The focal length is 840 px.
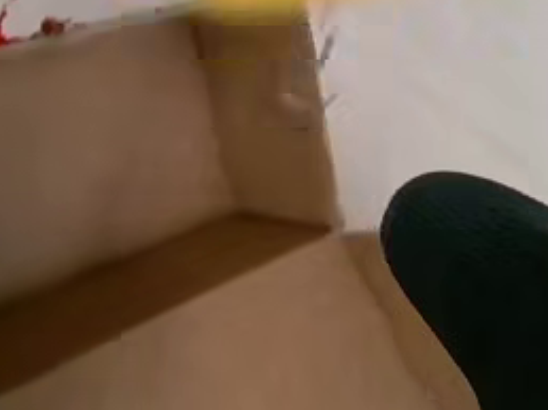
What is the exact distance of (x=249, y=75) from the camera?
30.4 cm

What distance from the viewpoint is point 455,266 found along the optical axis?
0.09 m

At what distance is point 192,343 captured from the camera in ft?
0.86

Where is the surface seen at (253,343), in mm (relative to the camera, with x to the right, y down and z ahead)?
(-7, 44, 271)

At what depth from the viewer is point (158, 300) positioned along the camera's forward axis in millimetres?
270

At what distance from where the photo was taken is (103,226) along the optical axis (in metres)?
0.29

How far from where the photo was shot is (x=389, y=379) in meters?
0.29

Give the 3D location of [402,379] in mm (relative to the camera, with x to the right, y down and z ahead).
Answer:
(40, 57, 290)

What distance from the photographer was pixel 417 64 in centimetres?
45.7

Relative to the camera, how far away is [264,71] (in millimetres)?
300

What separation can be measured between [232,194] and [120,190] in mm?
52

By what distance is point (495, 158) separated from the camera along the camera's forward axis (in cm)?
41.9

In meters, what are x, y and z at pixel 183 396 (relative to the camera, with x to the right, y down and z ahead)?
(-0.028, 0.057, 0.254)
